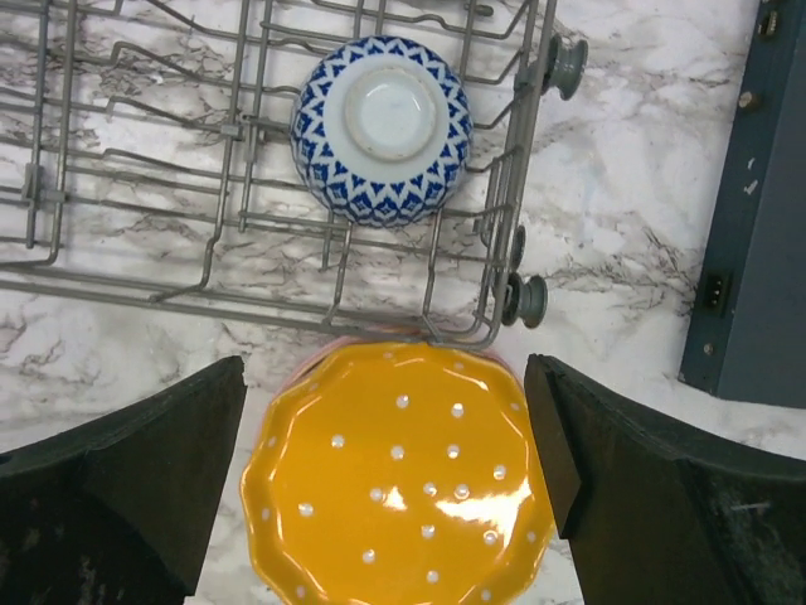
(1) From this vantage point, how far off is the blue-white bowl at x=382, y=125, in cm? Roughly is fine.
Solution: 26 cm.
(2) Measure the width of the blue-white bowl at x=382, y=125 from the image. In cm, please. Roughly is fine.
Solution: 10 cm.
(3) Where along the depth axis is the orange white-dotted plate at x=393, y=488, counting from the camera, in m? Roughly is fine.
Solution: 0.31 m.
